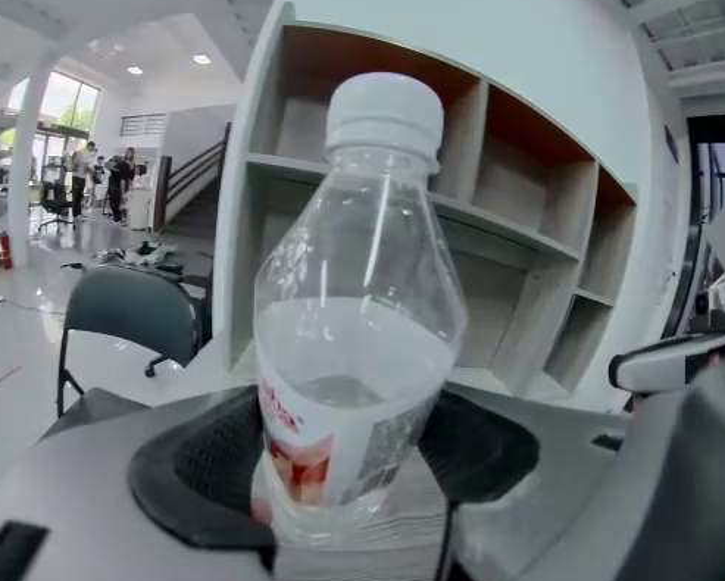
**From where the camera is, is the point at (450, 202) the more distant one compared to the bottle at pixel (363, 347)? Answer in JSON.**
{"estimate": true}

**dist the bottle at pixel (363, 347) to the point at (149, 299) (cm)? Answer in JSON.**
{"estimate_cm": 60.6}

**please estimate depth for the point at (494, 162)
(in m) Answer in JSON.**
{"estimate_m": 0.398}

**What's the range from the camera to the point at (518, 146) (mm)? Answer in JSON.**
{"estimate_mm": 386}

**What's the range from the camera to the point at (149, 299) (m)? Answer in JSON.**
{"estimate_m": 0.388}

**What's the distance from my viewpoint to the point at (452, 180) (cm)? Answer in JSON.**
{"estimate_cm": 32.5}

